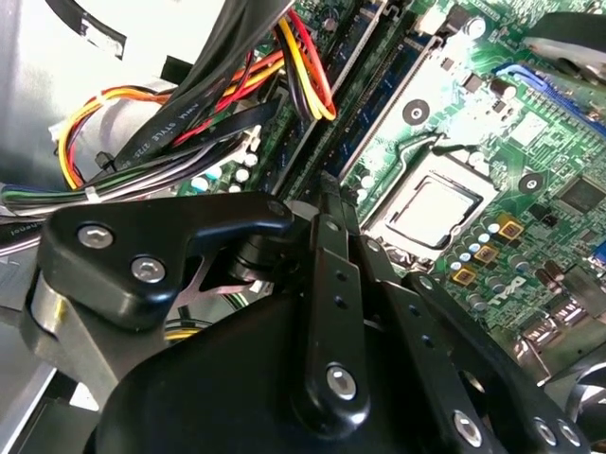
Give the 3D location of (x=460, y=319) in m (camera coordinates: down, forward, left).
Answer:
(0.027, 0.108, -0.046)

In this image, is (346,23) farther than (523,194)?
No

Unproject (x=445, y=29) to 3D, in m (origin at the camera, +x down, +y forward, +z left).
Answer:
(-0.070, 0.133, -0.051)

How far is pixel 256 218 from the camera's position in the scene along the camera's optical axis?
0.343ft

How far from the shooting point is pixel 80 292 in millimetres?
68

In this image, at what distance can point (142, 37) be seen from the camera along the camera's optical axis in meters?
0.11

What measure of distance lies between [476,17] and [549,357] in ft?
0.68

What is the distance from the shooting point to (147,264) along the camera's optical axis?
7.2 centimetres

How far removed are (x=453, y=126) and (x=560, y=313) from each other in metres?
0.15

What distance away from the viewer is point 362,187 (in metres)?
0.19

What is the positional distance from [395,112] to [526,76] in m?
0.05

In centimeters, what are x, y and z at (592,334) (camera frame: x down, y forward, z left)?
(6.2, 21.0, -16.5)

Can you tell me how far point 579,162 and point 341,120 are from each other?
0.401ft

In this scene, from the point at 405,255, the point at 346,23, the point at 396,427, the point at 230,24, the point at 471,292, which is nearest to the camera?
the point at 396,427

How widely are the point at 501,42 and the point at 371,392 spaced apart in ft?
0.49

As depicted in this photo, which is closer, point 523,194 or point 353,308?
point 353,308

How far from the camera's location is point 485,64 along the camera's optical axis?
15.6 cm

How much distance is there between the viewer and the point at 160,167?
116mm

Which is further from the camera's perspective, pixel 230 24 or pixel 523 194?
pixel 523 194

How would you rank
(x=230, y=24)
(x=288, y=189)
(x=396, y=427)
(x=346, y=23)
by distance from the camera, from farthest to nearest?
(x=288, y=189), (x=346, y=23), (x=230, y=24), (x=396, y=427)

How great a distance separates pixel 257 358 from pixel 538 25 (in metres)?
0.14

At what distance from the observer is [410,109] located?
0.542 feet

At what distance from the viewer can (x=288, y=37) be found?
0.10 m
